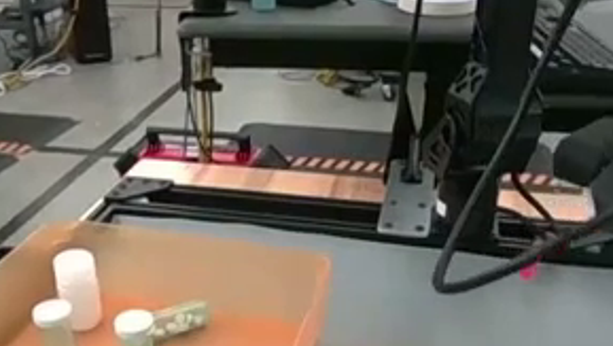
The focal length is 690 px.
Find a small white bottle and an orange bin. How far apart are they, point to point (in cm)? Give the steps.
Small white bottle: pixel (75, 264), depth ≈ 54.8 cm
Orange bin: pixel (259, 283), depth ≈ 56.3 cm
Difference in the image plane ≈ 14.8 cm
Depth difference = 56.3 - 54.8 = 1.5 cm
Total distance = √(difference in the image plane² + depth difference²) = √(14.8² + 1.5²) = 14.9 cm
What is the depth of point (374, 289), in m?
0.61
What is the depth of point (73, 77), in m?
4.05
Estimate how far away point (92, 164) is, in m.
2.95
